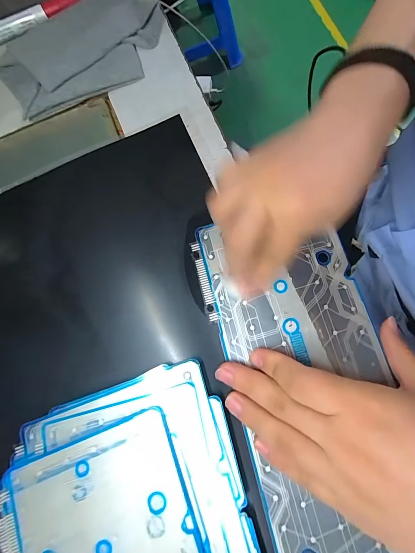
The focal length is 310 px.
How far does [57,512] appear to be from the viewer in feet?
0.755

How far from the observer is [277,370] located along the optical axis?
0.207 metres

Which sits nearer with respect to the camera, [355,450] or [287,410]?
[355,450]

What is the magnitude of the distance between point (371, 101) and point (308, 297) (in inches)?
5.75

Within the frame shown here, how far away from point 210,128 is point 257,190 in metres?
0.108

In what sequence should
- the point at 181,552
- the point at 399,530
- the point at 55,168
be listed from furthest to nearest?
the point at 55,168
the point at 181,552
the point at 399,530

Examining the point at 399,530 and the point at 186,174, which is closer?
the point at 399,530

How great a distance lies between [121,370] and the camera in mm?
242

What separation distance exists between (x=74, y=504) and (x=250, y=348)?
14.5cm

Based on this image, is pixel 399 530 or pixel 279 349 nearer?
pixel 399 530

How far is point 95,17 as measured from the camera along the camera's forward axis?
27.6 cm

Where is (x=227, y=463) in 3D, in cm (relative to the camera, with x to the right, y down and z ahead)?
(1.6, 11.8, 21.9)

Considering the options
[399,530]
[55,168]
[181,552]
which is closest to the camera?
[399,530]

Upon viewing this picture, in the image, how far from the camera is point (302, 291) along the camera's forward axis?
227 mm

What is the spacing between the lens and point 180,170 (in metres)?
0.246

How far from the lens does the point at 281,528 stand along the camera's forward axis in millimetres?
217

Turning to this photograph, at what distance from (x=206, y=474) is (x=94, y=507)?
0.073 metres

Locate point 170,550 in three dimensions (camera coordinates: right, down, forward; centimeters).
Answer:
(-1.8, 16.0, 21.3)

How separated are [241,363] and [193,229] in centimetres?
10.8

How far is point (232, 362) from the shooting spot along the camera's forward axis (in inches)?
8.93

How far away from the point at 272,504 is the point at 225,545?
3.5 cm

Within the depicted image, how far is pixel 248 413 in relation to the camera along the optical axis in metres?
0.215

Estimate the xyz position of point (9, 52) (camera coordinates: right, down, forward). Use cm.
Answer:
(-18.9, -21.9, 29.0)
